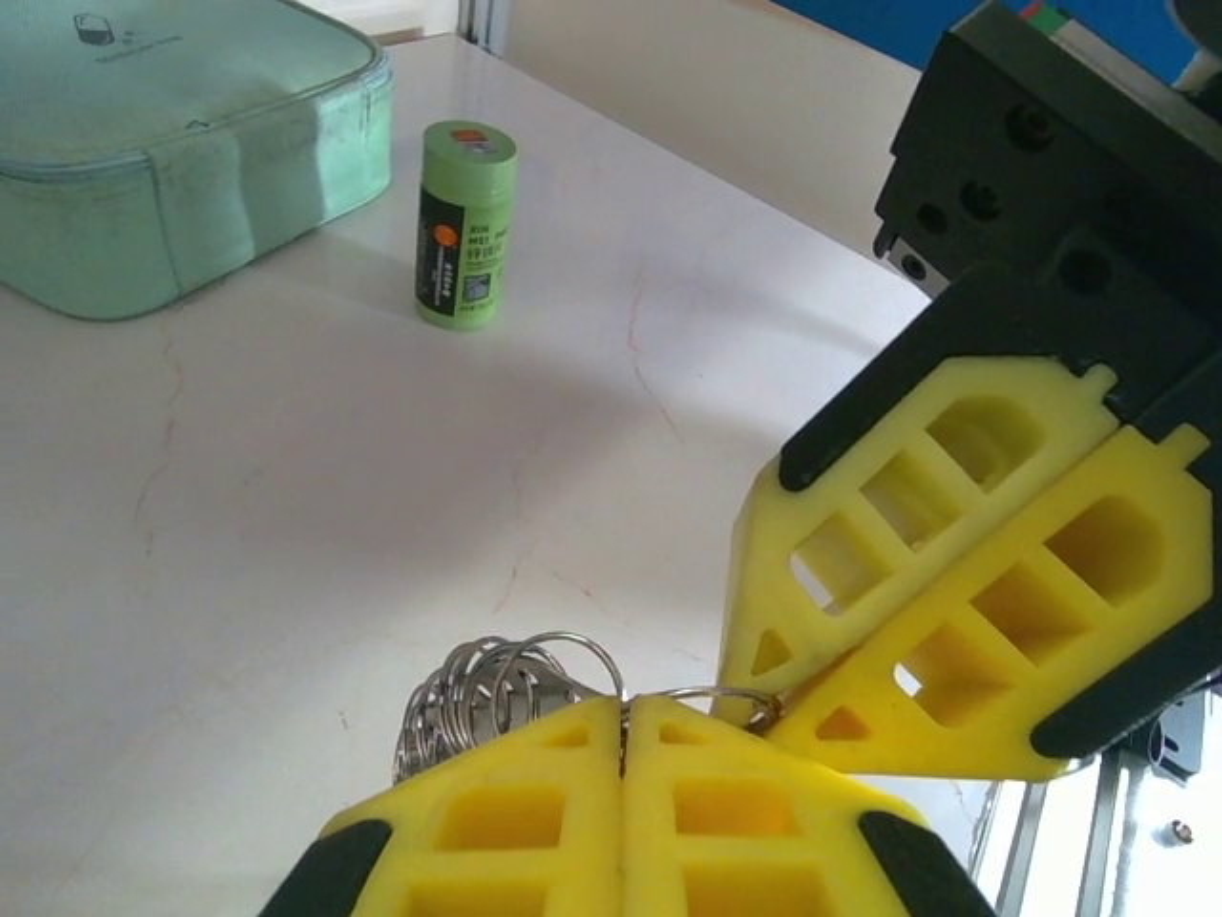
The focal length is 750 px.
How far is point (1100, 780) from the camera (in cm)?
34.3
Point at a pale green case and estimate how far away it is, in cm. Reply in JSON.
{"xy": [184, 134], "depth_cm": 37.2}
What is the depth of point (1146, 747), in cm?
35.2
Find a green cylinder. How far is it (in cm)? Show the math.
Pixel: (468, 180)
Opposite edges: (458, 330), (472, 122)
Span in pixels = sqrt((472 - 458)**2 + (330 - 122)**2) = 208 px
Actual span ~ 11.5 cm
Distance = focal length * actual span / span in pixels = 750 * 11.5 / 208 = 41.5 cm
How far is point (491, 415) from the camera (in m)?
0.410
